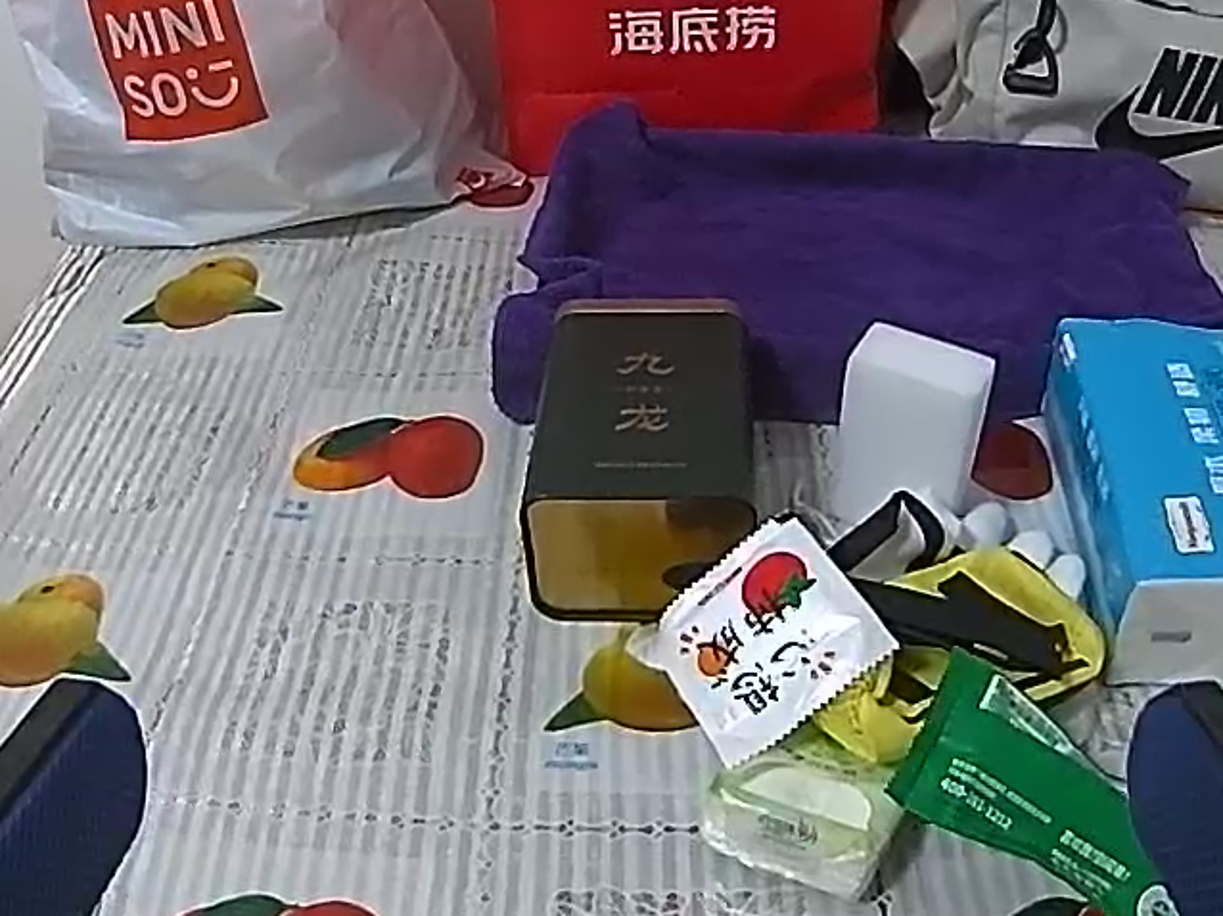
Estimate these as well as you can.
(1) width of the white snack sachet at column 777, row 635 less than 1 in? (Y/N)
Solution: N.
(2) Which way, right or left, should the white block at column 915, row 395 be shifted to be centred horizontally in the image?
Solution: Left.
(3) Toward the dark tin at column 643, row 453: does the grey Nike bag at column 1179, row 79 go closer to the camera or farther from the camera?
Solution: Closer.
